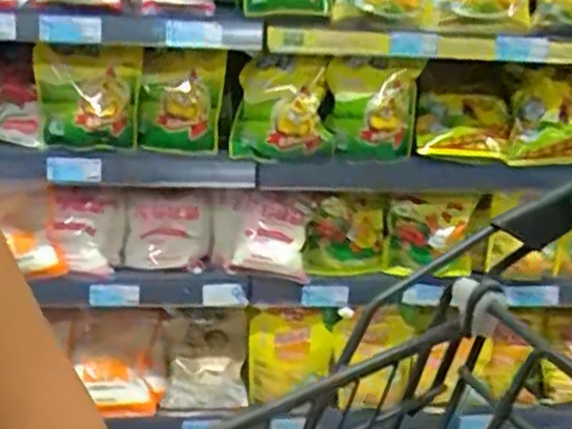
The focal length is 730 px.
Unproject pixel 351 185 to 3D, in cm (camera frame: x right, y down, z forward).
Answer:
(10.2, -4.5, 114.5)

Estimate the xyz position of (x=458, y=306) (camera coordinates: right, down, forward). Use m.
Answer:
(0.106, 0.056, 0.454)

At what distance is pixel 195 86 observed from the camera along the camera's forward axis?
1124 millimetres

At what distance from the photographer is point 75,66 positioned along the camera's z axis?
1078mm

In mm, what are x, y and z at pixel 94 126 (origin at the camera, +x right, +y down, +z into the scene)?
(-292, -134, 1101)

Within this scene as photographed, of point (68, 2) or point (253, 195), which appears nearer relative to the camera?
point (68, 2)

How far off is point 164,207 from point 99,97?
22.7cm

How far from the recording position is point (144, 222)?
4.063 feet

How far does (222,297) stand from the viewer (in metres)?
1.220

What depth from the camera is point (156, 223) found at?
4.077 feet

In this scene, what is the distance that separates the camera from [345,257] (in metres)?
1.237

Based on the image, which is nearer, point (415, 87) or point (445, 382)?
point (445, 382)

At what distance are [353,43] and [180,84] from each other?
0.291 metres

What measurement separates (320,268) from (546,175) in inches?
15.12

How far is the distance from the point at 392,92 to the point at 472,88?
124 millimetres

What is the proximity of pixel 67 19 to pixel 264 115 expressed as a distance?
1.081 ft

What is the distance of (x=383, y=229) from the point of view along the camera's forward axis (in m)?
1.280

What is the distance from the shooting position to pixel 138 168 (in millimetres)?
1128

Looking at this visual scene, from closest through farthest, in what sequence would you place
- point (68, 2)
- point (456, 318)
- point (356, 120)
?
point (456, 318) → point (68, 2) → point (356, 120)

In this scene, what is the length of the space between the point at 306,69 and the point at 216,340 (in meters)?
0.512

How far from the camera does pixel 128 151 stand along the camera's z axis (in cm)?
113.1

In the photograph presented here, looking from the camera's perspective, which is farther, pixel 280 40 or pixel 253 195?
pixel 253 195

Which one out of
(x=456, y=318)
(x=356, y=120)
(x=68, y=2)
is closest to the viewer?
(x=456, y=318)
